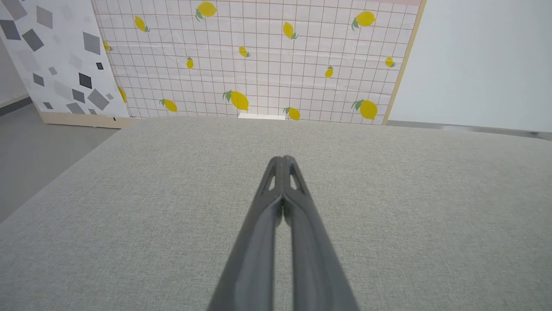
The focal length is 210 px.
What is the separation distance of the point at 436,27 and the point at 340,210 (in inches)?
43.33

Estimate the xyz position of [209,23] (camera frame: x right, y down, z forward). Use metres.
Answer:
(-0.253, -0.478, 0.796)

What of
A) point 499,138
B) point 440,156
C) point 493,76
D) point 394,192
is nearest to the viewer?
point 394,192

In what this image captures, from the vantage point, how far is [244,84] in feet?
3.019

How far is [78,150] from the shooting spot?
949 mm

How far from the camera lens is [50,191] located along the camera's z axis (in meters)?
0.280

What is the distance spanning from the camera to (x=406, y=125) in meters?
1.171

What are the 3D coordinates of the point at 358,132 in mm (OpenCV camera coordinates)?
(168, -32, 424)

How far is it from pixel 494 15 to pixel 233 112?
124.3 centimetres

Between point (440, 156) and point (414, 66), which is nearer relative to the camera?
point (440, 156)

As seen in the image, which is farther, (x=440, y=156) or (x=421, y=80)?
(x=421, y=80)

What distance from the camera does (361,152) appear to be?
35.6 centimetres

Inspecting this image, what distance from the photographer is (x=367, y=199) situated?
0.265 m

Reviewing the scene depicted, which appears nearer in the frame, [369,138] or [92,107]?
[369,138]

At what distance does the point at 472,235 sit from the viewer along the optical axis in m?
0.227

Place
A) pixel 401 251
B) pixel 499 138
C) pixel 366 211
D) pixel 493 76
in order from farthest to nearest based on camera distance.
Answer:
pixel 493 76, pixel 499 138, pixel 366 211, pixel 401 251

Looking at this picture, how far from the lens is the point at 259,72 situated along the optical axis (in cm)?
88.8

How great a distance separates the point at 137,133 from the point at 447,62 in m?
1.298

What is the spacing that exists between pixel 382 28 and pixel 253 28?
487 mm

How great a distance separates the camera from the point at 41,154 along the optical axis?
91.4 centimetres

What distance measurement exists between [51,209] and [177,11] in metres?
0.800

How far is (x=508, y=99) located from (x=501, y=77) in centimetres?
14.9

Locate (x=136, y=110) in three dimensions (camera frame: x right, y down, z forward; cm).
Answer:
(-68.7, -18.9, 102.8)
